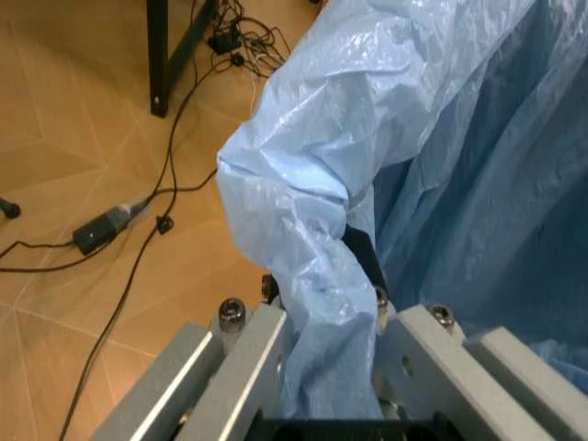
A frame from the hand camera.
camera distance: the spot at pixel (197, 43) less than the spot at pixel (173, 213)? (Y/N) -> N.
Determine whether the spot at pixel (53, 301) is located at a distance greater than 160 centimeters from the camera. (Y/N) -> N.
Depth of the spot at pixel (100, 72) from the viewer? -> It's about 114.6 centimeters away.
Could you estimate how far the spot at pixel (122, 237) is from the camera? -> Its depth is about 85.2 centimeters.
Which is nearer in depth, the spot at pixel (93, 239) or the spot at pixel (206, 39)? -> Should be the spot at pixel (93, 239).
Can you estimate how far the spot at pixel (122, 237) is from the spot at pixel (173, 213)? -> Looks like 15.2 centimeters.
Length of the straight line joining the spot at pixel (53, 301) and the spot at pixel (197, 43)? -> It comes to 102.0 centimeters.
